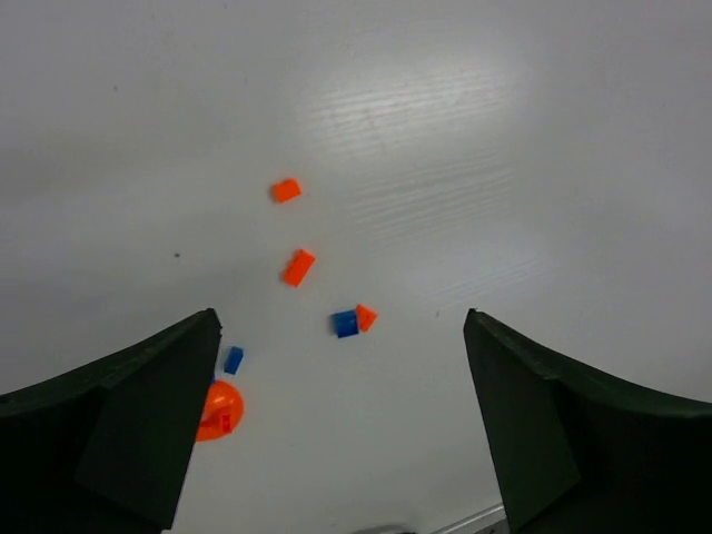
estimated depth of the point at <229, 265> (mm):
280
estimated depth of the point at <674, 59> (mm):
331
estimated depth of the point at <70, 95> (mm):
233
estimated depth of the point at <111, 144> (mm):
244
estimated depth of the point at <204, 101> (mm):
252
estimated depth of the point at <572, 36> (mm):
303
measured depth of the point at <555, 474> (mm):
82
